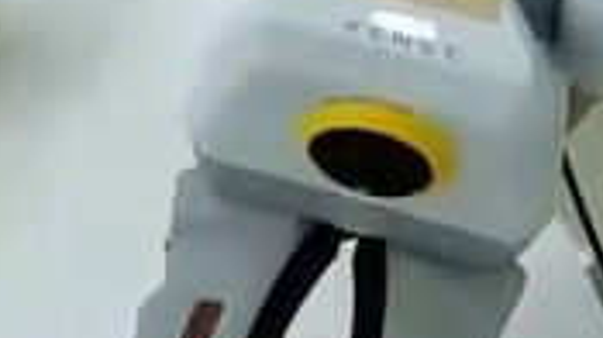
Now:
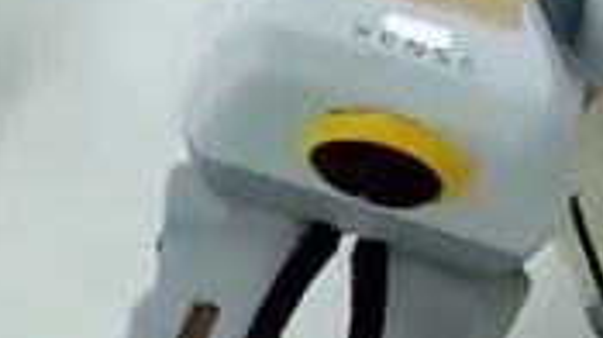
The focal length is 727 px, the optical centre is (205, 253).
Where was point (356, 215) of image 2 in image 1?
moved
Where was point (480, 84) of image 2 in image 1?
moved
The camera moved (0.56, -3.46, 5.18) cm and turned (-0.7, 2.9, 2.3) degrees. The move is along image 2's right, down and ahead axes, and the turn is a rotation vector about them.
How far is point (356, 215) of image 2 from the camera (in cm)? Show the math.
Match in image 1: it moved, so can't triangulate
Estimated depth ≈ 14.4 cm
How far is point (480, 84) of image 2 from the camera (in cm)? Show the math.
Match in image 1: it moved, so can't triangulate
Estimated depth ≈ 9.7 cm
